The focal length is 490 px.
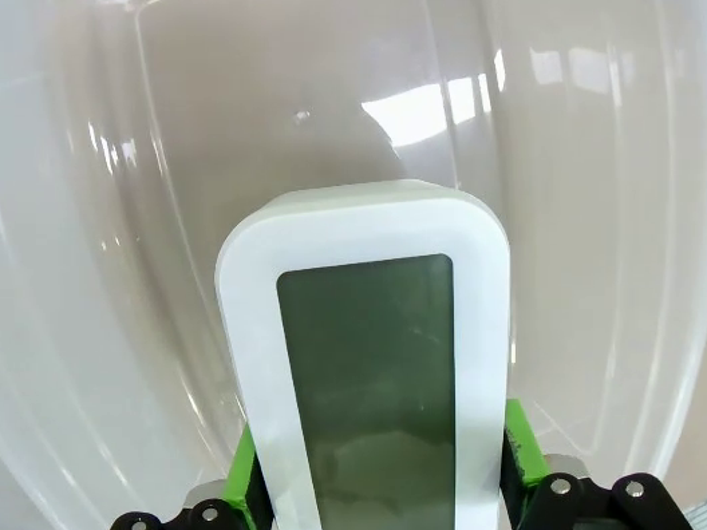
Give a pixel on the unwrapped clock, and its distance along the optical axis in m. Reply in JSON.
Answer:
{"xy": [364, 370], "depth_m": 0.109}

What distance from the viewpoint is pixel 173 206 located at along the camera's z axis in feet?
0.632

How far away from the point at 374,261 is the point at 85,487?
26.6cm

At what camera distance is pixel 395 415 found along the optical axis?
0.369 ft

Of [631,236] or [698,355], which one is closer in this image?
[631,236]

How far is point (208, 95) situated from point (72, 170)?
0.064 metres

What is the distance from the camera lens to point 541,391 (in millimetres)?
250

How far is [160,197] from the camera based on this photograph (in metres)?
0.190

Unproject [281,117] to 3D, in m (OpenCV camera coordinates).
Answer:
(-0.028, -0.059, 0.185)

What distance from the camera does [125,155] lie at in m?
0.178

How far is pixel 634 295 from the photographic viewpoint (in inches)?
9.17

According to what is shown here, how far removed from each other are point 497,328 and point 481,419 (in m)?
0.025

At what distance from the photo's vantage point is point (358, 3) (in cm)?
17.1

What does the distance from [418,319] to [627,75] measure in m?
0.171

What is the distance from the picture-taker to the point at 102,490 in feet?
0.818

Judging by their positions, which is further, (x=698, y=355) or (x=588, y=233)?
(x=698, y=355)

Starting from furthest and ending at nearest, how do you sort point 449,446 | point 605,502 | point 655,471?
point 655,471, point 449,446, point 605,502

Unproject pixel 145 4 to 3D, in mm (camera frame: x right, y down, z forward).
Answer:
(-82, -104, 161)
